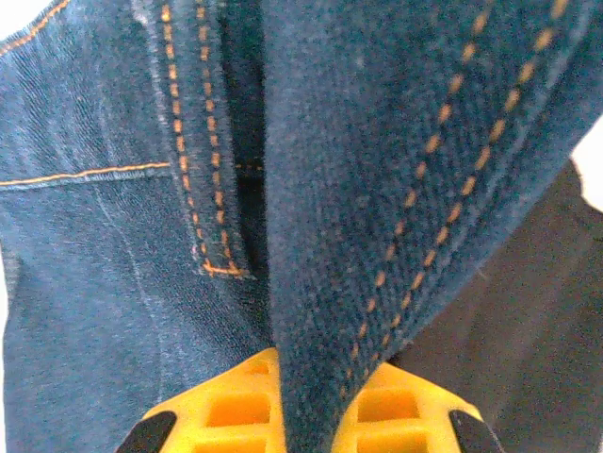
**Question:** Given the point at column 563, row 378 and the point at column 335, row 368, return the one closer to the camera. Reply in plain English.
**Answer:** The point at column 335, row 368, by the look of it.

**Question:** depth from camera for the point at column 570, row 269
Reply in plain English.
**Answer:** The camera is 245 millimeters from the point at column 570, row 269.

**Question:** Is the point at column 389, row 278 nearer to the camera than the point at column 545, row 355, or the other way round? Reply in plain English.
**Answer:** That's the point at column 389, row 278.

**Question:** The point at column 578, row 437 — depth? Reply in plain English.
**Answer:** 252 millimeters from the camera.

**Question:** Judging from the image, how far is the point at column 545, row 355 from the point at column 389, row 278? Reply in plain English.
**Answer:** It comes to 251 millimeters.

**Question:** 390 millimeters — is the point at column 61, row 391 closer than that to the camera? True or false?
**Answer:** true

